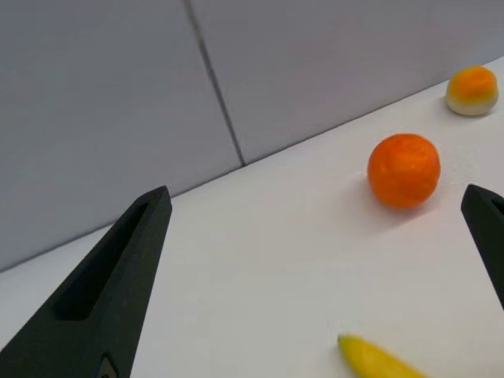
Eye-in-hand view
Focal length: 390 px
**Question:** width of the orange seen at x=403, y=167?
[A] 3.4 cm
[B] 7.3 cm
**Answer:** [B] 7.3 cm

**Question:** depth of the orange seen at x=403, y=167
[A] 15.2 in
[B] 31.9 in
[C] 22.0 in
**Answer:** [A] 15.2 in

